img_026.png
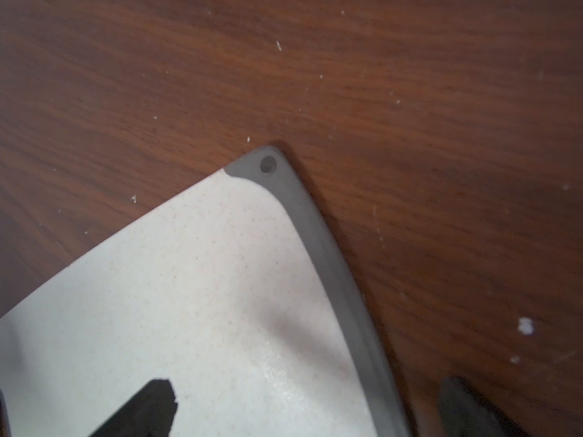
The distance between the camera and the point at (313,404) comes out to 11.4 centimeters.
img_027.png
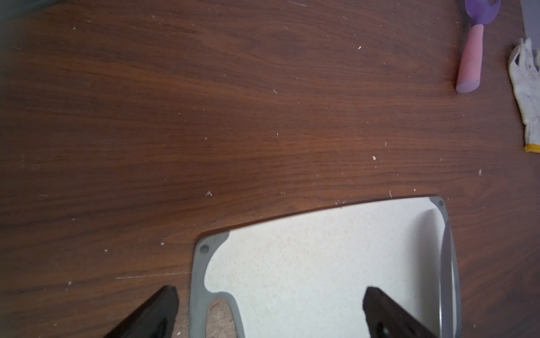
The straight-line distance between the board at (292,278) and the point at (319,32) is 26.0 centimeters.
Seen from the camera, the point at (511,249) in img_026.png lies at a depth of 9.1 centimeters.
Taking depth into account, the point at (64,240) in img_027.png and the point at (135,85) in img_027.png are 12.5 centimeters apart.
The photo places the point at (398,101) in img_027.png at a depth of 25.5 centimeters.
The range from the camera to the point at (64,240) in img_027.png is 14.0 centimeters.
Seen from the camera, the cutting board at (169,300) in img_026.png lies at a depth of 15.3 centimeters.
